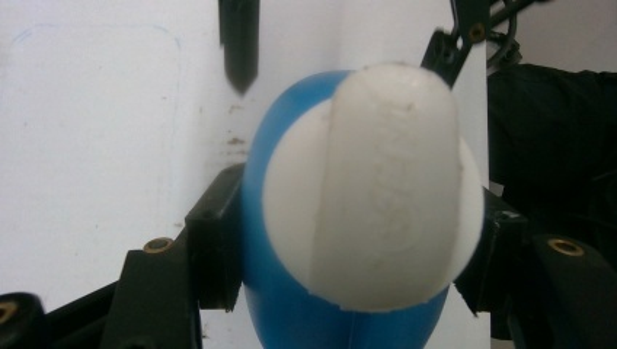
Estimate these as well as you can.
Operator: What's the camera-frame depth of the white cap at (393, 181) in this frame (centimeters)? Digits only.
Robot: 5.8
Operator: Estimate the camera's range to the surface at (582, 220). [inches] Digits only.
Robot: 16.4
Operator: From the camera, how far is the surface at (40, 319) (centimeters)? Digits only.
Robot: 5.7
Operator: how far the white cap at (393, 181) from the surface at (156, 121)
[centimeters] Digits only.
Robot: 30.4
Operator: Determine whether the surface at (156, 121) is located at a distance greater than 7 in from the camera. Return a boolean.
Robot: True
